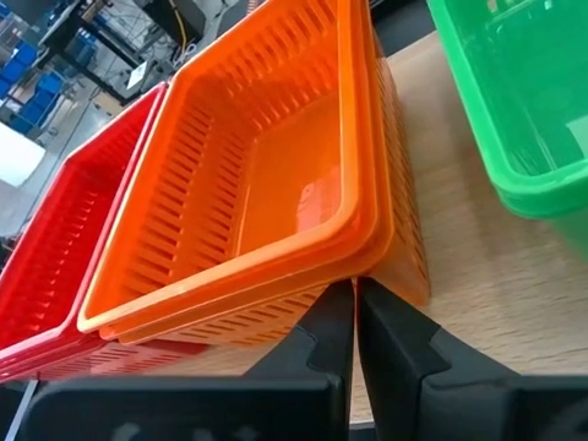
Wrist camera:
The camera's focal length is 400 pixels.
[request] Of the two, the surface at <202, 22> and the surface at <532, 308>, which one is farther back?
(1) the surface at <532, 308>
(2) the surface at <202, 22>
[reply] 2
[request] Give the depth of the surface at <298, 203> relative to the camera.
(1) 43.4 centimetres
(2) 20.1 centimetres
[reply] 2
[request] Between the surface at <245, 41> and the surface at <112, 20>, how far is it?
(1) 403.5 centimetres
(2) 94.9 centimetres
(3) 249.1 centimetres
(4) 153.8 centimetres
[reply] 1
